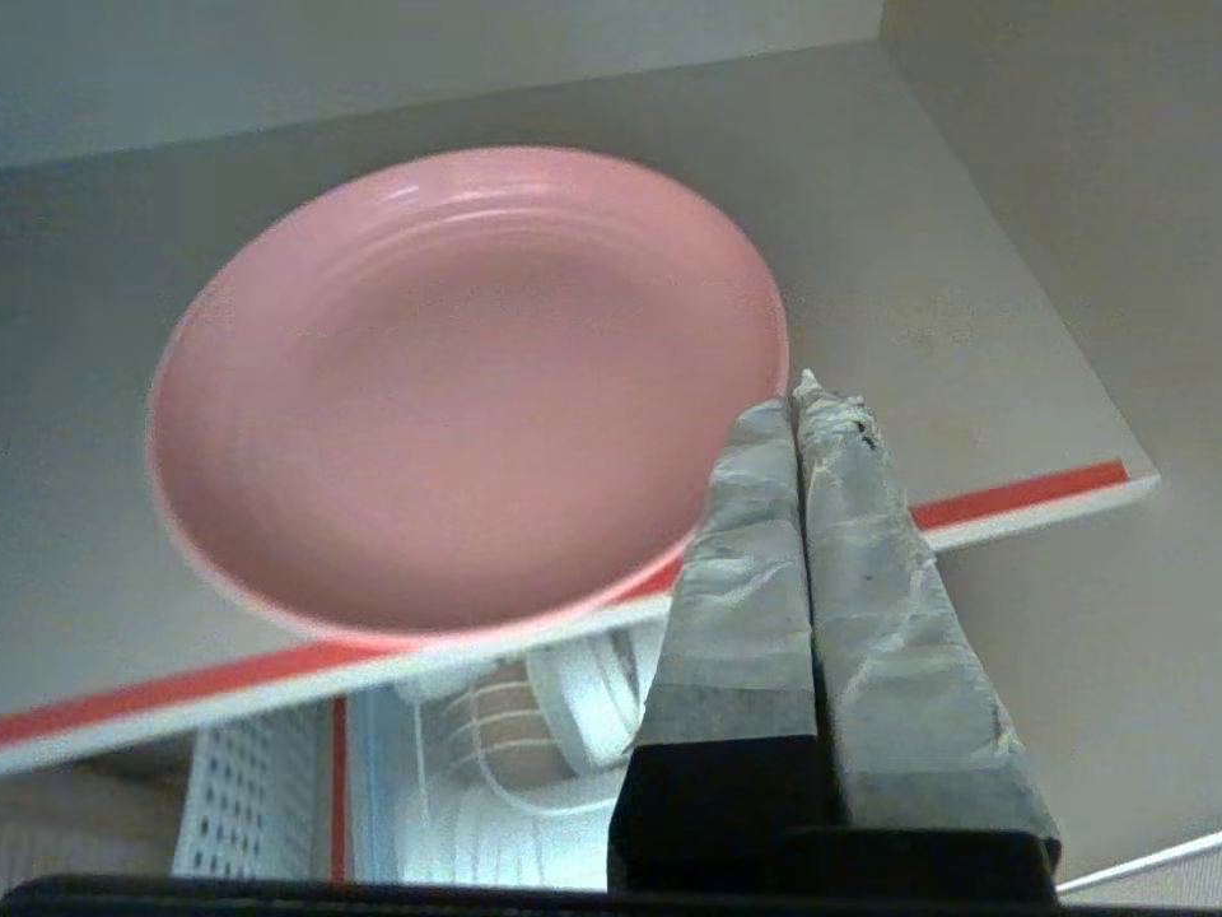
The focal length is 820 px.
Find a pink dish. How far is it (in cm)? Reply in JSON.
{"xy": [466, 364], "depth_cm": 29.2}
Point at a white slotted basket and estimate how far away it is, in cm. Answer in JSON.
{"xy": [251, 806], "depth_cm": 49.5}
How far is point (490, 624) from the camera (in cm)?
22.3
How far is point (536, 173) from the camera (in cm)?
31.7
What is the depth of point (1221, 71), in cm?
19.9
